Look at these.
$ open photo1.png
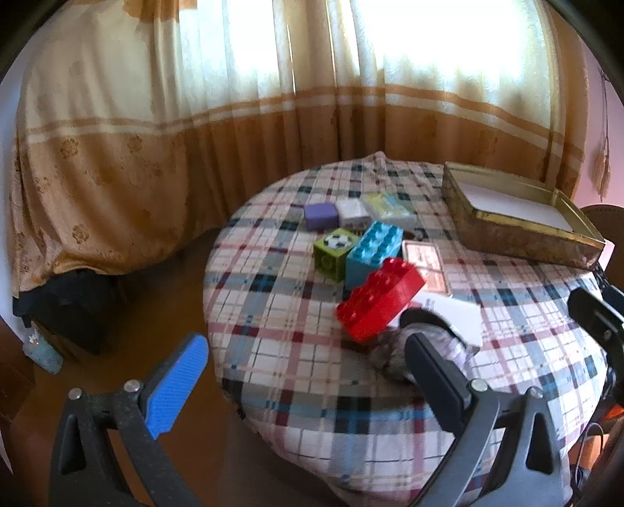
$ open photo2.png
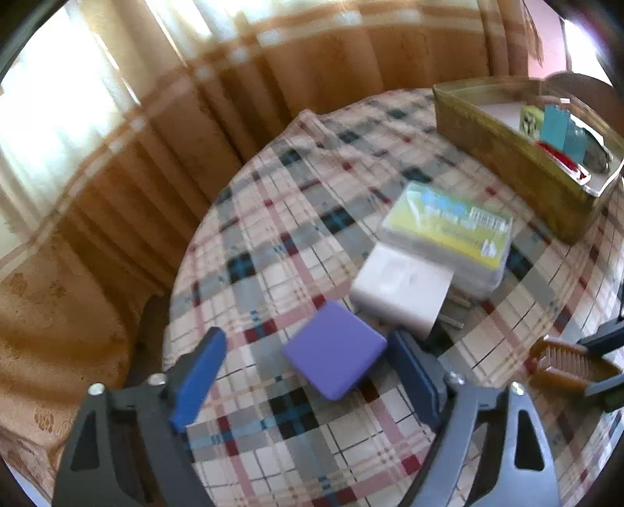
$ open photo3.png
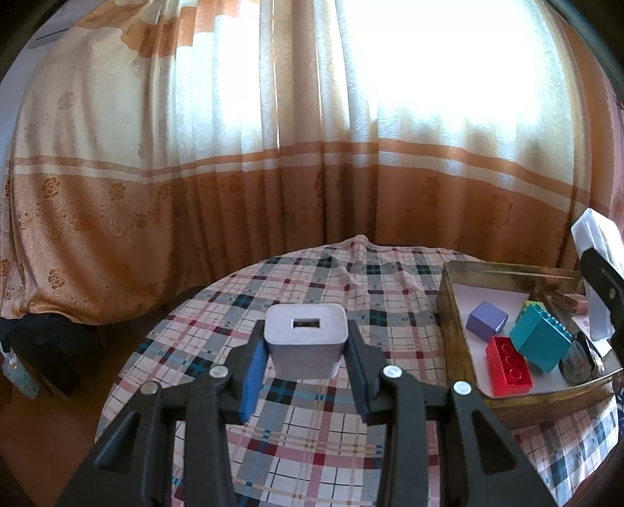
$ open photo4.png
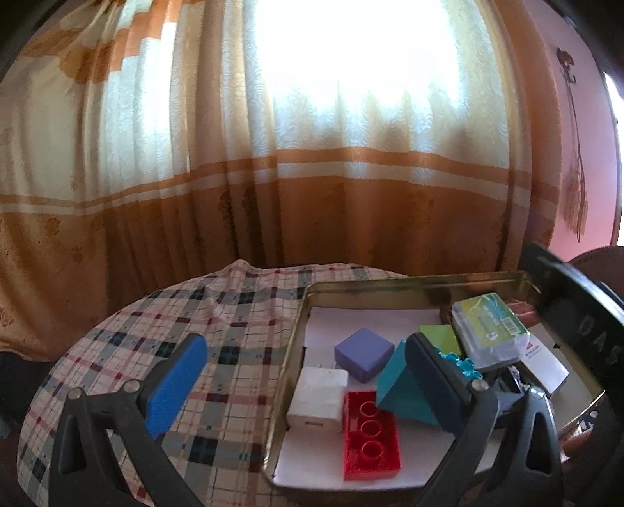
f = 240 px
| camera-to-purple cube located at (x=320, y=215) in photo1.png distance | 283 mm. |
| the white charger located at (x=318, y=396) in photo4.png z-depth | 152 mm. |
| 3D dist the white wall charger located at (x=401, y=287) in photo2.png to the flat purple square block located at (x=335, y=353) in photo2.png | 45 mm. |
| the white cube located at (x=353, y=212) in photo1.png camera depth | 279 mm. |
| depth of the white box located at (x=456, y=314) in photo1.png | 147 mm. |
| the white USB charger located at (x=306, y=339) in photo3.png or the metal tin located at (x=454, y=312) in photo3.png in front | The white USB charger. |
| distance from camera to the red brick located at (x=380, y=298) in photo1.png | 146 mm. |
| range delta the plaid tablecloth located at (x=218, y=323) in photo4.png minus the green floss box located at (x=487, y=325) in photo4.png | 121 mm. |
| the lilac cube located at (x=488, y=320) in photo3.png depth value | 190 mm. |
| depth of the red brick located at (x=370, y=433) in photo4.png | 117 mm. |
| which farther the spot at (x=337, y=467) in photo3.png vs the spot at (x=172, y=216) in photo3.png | The spot at (x=172, y=216) in photo3.png. |
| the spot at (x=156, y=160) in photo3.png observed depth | 890 mm. |
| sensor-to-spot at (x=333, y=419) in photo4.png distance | 132 mm. |
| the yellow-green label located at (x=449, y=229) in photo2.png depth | 112 mm. |
